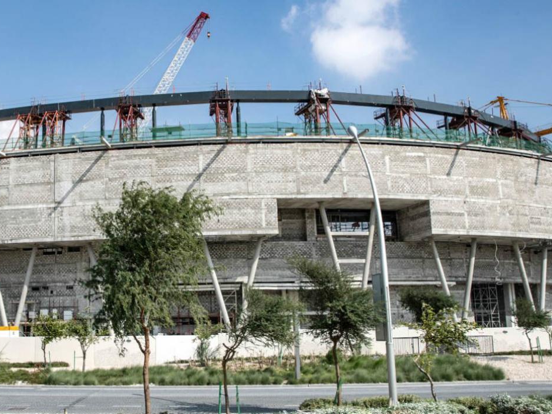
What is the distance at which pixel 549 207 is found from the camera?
161 ft

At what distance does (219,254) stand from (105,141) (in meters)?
11.2

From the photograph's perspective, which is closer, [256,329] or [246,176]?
[256,329]

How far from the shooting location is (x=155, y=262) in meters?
18.1

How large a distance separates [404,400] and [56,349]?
22.7m

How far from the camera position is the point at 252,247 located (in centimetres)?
4617

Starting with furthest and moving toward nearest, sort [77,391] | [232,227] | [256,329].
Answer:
[232,227] → [77,391] → [256,329]

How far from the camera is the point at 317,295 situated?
22896mm

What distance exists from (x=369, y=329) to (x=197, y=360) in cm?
1618

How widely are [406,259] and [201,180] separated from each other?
16.9 meters

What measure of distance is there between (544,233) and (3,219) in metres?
38.9

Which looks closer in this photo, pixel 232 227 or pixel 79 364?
pixel 79 364

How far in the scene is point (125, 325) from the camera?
1799 centimetres

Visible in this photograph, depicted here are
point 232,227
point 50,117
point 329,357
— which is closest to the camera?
point 329,357

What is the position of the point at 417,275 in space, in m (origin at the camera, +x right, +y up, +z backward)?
(10.63, -5.13, -48.61)

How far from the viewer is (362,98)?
1967 inches

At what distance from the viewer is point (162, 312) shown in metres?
18.4

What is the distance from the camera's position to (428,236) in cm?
4577

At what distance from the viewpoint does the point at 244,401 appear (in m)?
23.0

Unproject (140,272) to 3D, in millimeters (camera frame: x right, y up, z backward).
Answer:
(-3757, -1825, -17813)

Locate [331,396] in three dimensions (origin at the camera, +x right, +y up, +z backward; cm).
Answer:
(201, -687, -2334)

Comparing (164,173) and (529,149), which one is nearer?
(164,173)

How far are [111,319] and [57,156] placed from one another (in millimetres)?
29295
